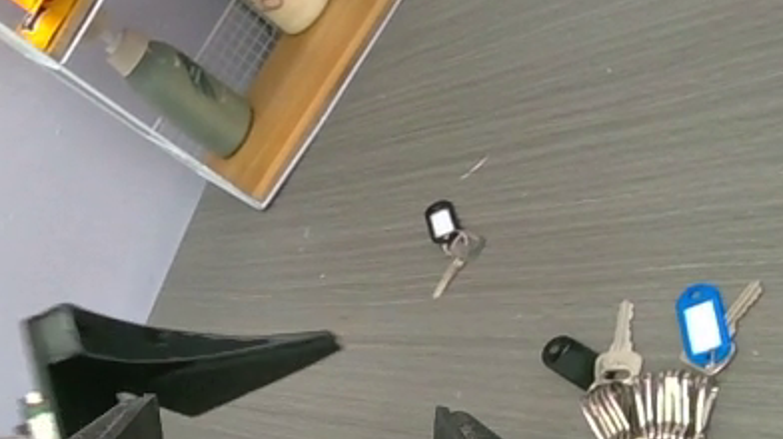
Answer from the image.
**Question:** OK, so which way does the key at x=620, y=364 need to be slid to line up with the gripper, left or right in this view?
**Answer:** left

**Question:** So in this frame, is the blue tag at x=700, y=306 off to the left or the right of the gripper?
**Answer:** right

